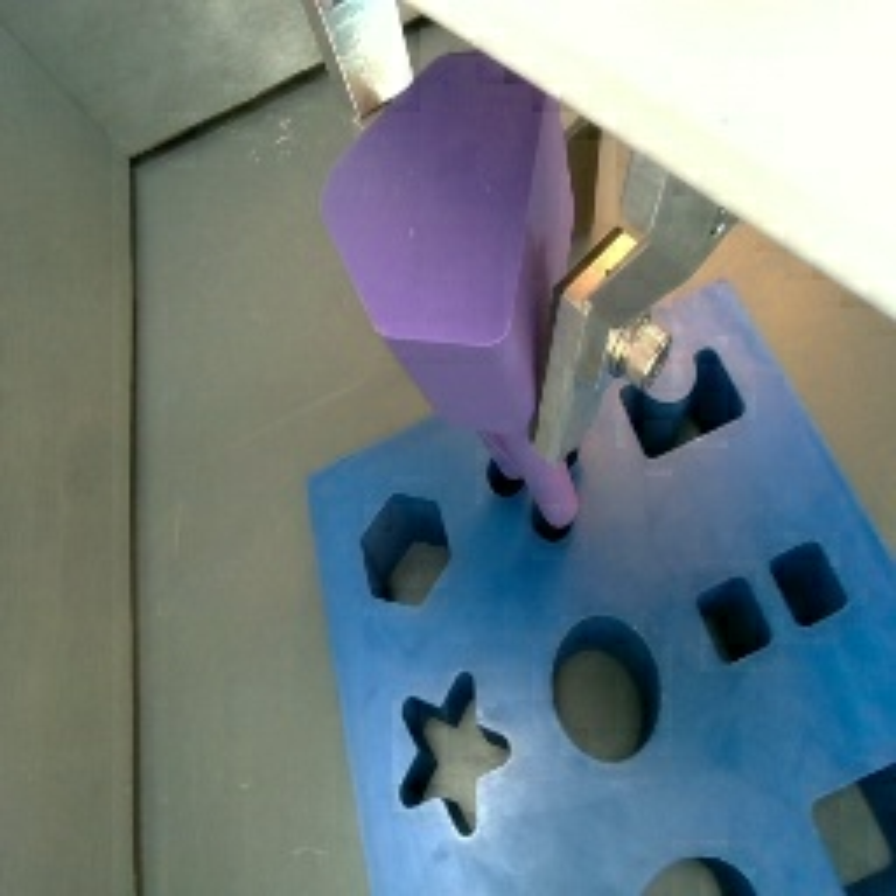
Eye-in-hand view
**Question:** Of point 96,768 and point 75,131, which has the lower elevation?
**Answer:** point 96,768

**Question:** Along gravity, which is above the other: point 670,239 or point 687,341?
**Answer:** point 670,239

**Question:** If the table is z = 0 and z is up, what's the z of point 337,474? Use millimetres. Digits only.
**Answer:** 49

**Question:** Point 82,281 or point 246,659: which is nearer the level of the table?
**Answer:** point 246,659

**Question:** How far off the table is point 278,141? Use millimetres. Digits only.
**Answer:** 0

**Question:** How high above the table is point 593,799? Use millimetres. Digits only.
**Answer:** 49

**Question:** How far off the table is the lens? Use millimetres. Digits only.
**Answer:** 285

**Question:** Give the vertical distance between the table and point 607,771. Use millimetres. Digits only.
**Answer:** 49

